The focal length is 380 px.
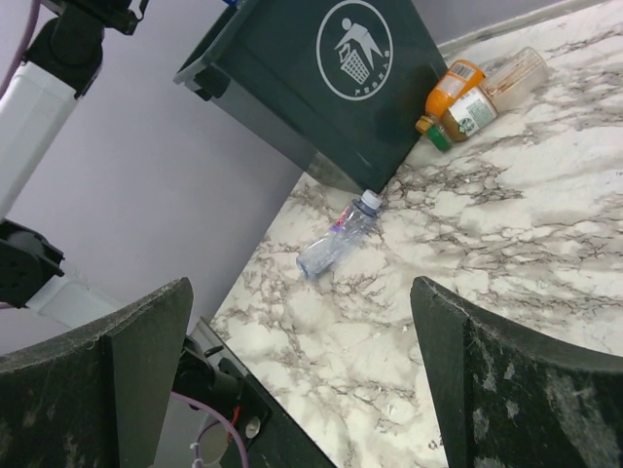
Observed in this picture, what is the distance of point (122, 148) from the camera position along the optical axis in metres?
0.739

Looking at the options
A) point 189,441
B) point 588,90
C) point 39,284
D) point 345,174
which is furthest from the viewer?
point 189,441

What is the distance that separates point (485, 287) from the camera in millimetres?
422

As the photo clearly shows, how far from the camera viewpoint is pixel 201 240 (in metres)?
0.847

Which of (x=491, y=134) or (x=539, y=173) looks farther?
(x=491, y=134)

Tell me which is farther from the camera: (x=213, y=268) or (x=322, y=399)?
(x=213, y=268)

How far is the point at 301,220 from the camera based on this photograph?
793 millimetres

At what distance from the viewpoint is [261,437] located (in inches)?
21.29

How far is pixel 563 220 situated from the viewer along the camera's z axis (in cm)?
39.9

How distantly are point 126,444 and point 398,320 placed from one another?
41.8 cm

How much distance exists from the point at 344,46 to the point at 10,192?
1.451 feet

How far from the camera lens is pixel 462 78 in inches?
22.42

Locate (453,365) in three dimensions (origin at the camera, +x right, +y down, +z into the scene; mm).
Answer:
(38, 35, 103)

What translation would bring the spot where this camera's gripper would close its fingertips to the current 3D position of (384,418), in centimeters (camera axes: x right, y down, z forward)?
(8.3, 18.3, 27.4)

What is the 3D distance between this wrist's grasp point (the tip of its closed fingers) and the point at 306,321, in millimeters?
475

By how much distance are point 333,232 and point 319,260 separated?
0.171 ft

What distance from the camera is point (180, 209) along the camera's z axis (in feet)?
2.671

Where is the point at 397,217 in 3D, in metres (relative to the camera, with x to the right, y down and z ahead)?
(0.128, -0.029, 0.588)

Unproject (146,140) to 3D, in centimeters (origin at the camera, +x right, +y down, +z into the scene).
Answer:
(-33.7, -19.2, 76.0)

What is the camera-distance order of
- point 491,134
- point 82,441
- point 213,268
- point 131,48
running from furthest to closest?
point 213,268
point 131,48
point 491,134
point 82,441

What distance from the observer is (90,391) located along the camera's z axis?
3.27 inches

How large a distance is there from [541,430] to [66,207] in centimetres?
81.6

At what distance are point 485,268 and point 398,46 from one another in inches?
14.10

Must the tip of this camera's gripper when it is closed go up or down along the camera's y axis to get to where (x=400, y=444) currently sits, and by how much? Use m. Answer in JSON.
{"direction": "down", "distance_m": 0.196}

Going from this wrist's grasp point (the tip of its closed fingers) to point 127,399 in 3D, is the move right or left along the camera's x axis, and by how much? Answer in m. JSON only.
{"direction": "left", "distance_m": 0.043}

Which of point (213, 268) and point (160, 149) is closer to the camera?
point (160, 149)

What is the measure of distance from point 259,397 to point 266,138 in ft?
1.465
